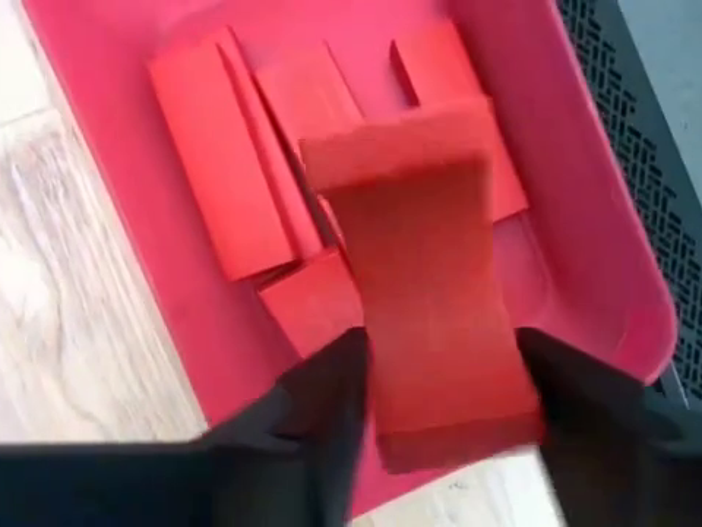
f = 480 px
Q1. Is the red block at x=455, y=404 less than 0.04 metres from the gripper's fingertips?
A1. Yes

